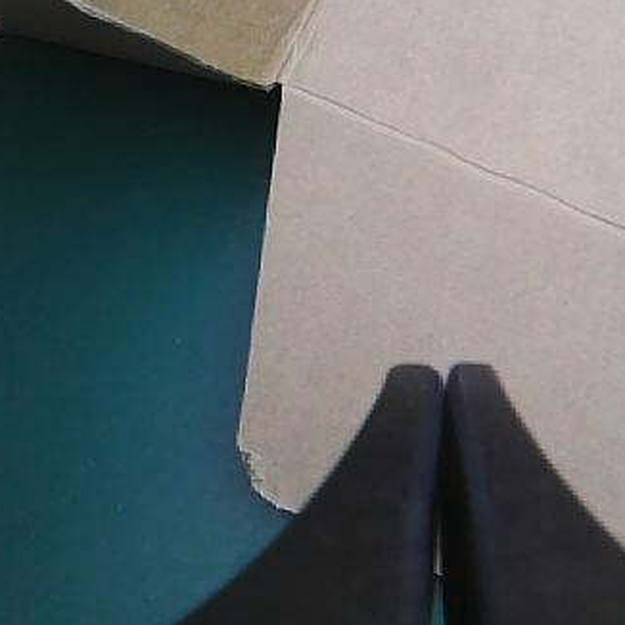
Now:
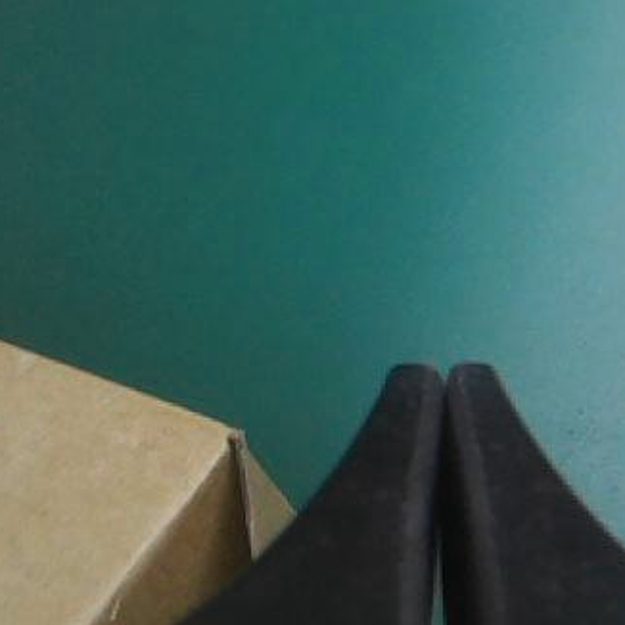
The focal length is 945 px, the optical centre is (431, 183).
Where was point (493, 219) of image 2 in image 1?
out of view
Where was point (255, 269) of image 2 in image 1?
out of view
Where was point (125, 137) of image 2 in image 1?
out of view
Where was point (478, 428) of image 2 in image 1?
on the gripper
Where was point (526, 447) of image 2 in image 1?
on the gripper
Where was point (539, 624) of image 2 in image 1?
on the gripper
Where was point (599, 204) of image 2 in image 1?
out of view
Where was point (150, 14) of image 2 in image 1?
out of view
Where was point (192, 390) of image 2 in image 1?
out of view
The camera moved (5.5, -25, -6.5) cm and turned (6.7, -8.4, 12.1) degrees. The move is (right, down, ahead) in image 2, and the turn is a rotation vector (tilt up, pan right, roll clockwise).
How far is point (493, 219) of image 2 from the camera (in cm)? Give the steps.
Match in image 1: out of view, so can't triangulate
Depth ≈ 46.6 cm
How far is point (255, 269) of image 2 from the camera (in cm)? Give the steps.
Match in image 1: out of view, so can't triangulate
Depth ≈ 47.6 cm
